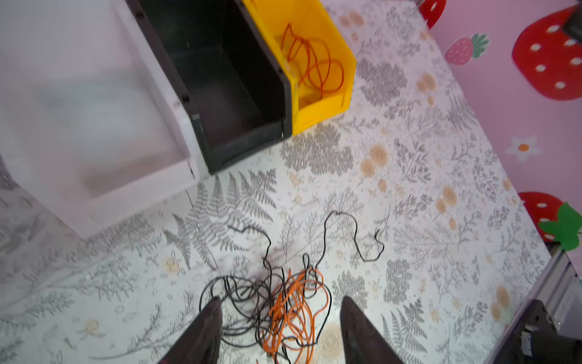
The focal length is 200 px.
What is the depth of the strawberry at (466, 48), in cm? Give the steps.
Physical size ~ 5.9 cm
Edge pixels: (461, 38), (471, 58)
Size in pixels = sqrt((471 - 461)**2 + (58 - 38)**2) = 22 px
Distance = focal length * physical size / size in pixels = 200 * 5.9 / 22 = 53.6 cm
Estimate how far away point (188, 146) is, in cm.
19.8
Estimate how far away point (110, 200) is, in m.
0.181
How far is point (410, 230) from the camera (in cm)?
35.3
